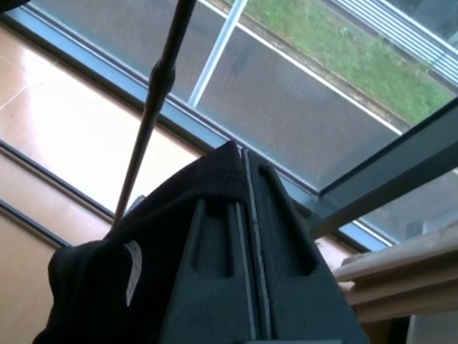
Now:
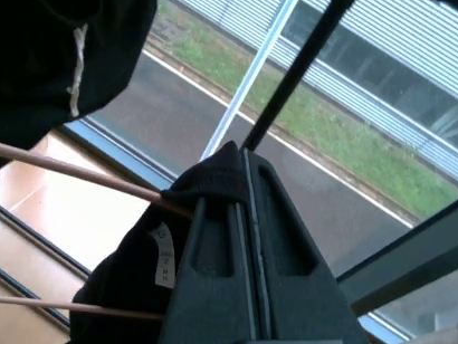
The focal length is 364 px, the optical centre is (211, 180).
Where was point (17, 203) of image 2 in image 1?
out of view
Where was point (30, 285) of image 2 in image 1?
[8, 198]
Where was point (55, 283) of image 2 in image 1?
[35, 197]
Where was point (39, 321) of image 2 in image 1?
[19, 232]
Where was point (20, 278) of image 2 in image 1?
out of view
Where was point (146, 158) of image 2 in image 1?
[125, 66]
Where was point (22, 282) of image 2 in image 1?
[0, 195]
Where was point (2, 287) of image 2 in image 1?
out of view
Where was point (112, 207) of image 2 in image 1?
[89, 119]
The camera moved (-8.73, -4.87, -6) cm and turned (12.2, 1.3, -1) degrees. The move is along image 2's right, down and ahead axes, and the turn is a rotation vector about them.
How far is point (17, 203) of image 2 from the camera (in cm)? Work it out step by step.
In image 1: out of view, so can't triangulate
Estimated depth ≈ 119.4 cm
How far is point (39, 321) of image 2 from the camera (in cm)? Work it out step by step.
In image 1: (19, 232)
Lens distortion: small
Corrected for the turn = (19, 232) rotated by (-12.2, -1.3, 1) degrees = (-4, 312)
Shift in x = -4 − 39 = -43 px
Pixels from centre = -4 − 211 = -215 px
Depth = (focal length × move right − pixels from centre × move ahead) ÷ shift = (364 × (-8.73) − (-215) × (-6)) ÷ (-43) = (-3177.72 − 1290) ÷ (-43) = -4467.72 ÷ (-43) = 103.9 cm
